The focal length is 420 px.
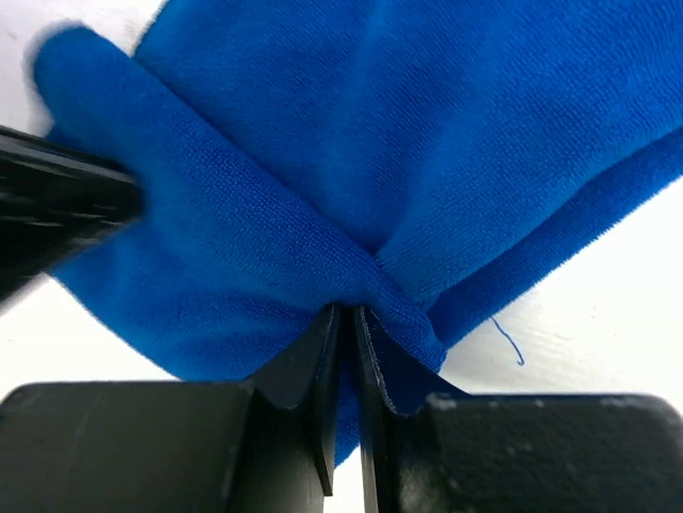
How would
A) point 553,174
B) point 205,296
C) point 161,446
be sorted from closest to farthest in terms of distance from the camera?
point 161,446
point 553,174
point 205,296

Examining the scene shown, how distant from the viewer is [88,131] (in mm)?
132

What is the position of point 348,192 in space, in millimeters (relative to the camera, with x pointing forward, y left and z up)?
(130, 1, 22)

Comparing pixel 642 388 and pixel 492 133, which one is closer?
pixel 492 133

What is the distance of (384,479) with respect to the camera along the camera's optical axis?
0.192 ft

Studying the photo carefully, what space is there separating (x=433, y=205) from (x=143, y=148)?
8.9cm

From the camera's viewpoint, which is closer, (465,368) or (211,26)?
(211,26)

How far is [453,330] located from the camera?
0.148m

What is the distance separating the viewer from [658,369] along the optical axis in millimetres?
146

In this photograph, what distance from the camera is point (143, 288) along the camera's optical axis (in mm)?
146

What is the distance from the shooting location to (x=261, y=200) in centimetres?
12.9

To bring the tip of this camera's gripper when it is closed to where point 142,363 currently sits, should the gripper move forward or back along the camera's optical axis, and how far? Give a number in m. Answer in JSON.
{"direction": "forward", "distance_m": 0.053}

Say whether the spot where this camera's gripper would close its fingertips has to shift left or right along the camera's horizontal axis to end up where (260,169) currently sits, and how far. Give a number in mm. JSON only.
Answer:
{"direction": "left", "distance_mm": 26}

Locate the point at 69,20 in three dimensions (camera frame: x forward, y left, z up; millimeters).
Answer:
(147, 99, 86)

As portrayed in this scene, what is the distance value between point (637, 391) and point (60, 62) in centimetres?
22.3

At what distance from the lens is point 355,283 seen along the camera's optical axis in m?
0.131

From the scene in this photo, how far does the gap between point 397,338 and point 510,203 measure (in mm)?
55

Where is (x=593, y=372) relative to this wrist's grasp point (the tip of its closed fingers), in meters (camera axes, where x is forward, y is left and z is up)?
(0.003, -0.091, -0.022)

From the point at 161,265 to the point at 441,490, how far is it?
5.29 inches

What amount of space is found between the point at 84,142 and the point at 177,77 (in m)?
0.037

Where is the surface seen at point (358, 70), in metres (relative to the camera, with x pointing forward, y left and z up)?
(0.120, -0.002, 0.055)

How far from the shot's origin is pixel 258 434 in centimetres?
3.7

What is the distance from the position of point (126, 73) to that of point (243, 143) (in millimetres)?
39

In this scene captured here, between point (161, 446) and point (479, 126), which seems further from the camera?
point (479, 126)

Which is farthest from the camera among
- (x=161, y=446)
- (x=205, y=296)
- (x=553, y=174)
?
(x=205, y=296)

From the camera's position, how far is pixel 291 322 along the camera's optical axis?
0.469 ft

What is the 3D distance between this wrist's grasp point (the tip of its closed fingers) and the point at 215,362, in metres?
0.051
